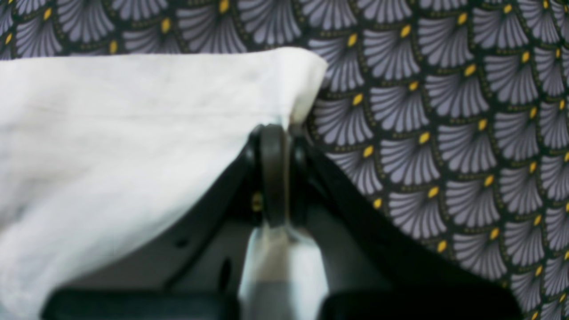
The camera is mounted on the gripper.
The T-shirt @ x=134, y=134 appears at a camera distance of 11cm.
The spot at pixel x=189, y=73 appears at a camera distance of 11cm.
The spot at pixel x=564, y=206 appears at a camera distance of 12cm.
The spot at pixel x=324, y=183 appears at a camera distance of 8cm.
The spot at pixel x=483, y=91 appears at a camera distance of 12cm.
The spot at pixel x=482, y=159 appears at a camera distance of 12cm.
